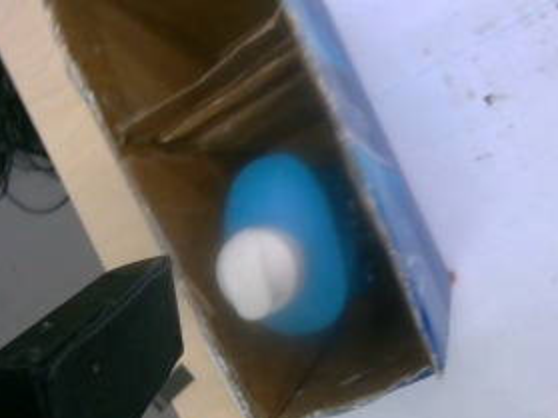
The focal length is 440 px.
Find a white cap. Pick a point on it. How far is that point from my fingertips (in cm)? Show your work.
Where the fingertips would meet: at (381, 269), depth ≈ 11.4 cm
White cap: at (261, 259), depth ≈ 15.8 cm
Forward = object depth − fingertip depth = 15.8 − 11.4 = 4.4 cm
Right of the fingertips ≈ -4.0 cm
Down from the fingertips ≈ -0.1 cm
Distance = √(forward² + right² + down²) = √(4.4² + (-4.0)² + (-0.1)²) = 5.9 cm
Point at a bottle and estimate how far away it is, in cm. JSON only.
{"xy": [289, 273], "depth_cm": 16.3}
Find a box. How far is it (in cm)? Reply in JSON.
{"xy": [215, 79], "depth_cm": 19.8}
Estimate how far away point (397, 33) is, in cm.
32.4
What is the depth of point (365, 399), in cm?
19.5
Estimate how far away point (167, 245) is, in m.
0.21
